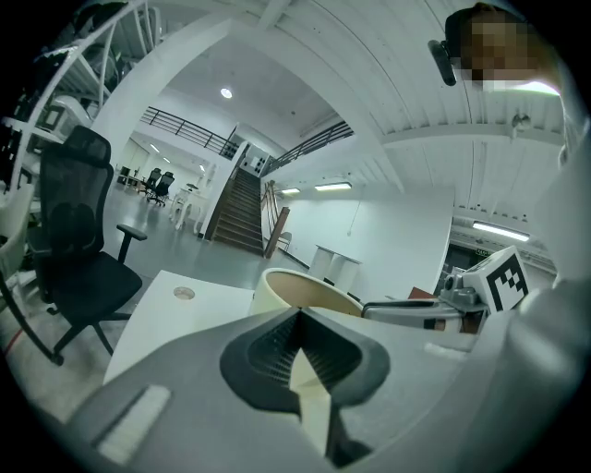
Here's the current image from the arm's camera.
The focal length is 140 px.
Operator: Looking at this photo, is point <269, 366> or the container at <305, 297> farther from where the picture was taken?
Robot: the container at <305, 297>
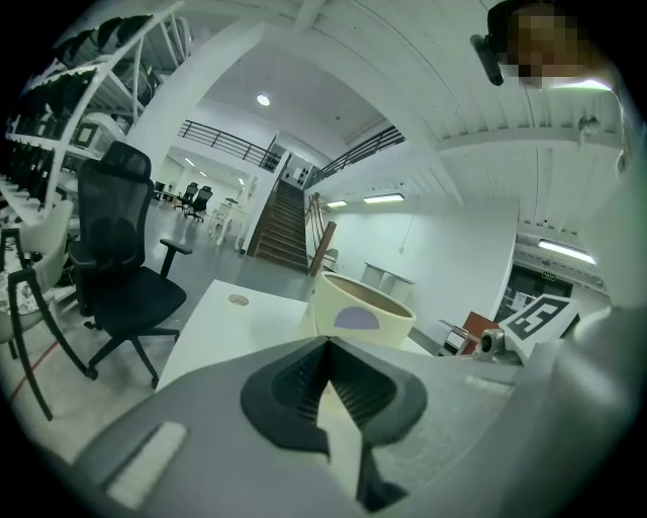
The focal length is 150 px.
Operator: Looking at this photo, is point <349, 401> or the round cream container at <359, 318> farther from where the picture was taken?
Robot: the round cream container at <359, 318>
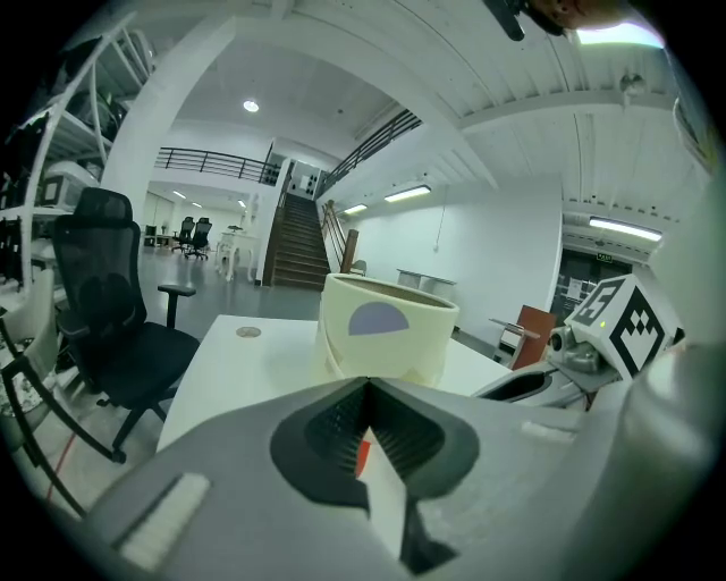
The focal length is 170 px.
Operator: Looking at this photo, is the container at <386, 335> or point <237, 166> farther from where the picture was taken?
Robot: point <237, 166>
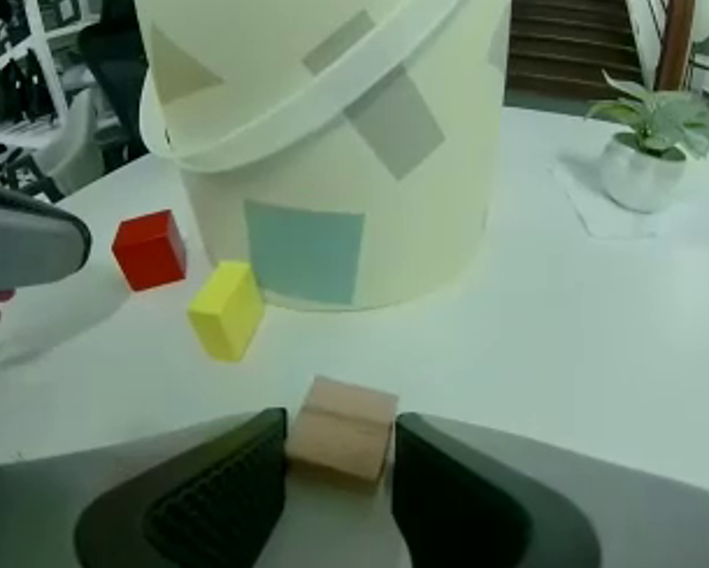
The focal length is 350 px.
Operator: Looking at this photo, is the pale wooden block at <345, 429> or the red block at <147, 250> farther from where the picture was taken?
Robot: the red block
